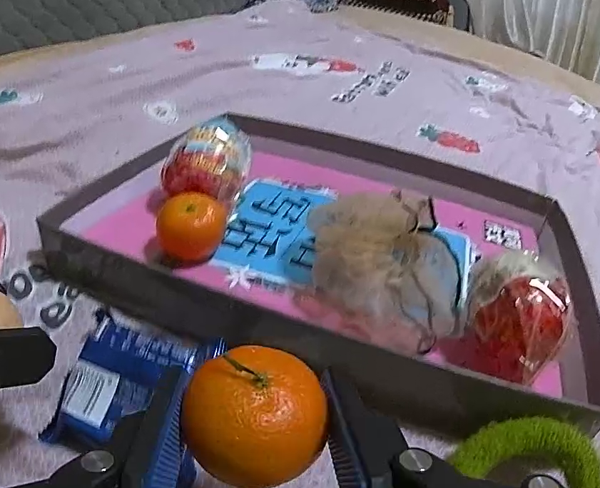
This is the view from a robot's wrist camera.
> Estimate the distance from the camera to the spot at (139, 312). (Unit: metres) Just the number.
0.204
> Estimate the distance from the camera to the spot at (236, 325). (Unit: metres) Just the number.
0.183
> Estimate the distance from the camera to the spot at (428, 296). (Unit: metres) Just the number.
0.198
